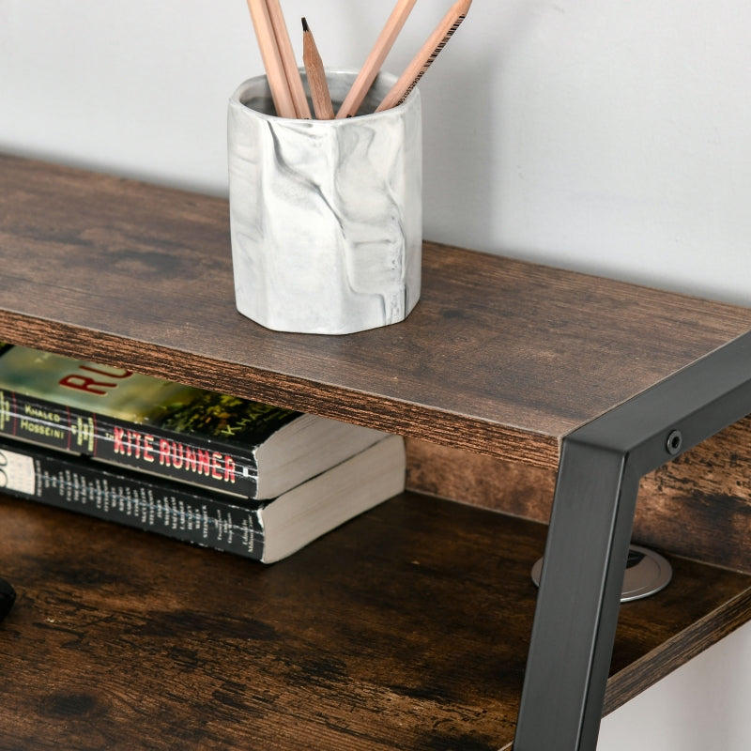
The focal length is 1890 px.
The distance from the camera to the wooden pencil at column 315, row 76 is 74.2 centimeters.
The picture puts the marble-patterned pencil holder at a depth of 74.7 centimeters.
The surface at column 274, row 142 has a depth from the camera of 74.0 centimeters.
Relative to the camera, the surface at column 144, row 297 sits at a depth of 80.1 centimeters.
